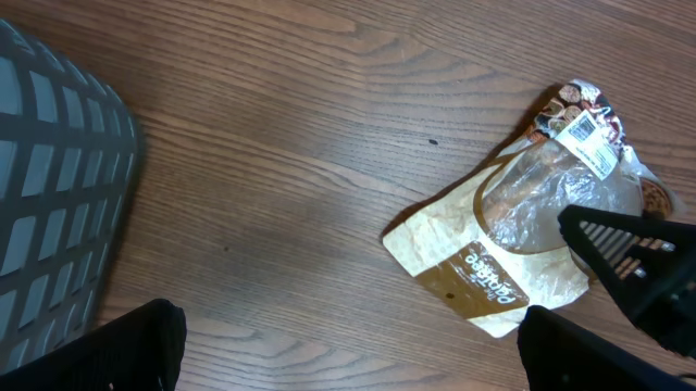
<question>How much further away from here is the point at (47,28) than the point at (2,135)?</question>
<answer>14.9 cm.</answer>
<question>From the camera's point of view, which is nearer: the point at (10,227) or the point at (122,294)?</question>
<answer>The point at (10,227).</answer>
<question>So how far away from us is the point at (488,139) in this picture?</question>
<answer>32.1 cm.</answer>
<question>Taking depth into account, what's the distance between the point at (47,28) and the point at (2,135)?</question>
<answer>21.8 cm.</answer>
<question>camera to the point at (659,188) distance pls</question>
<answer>30.3 cm.</answer>
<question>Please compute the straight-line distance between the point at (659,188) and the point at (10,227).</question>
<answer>44.1 cm.</answer>
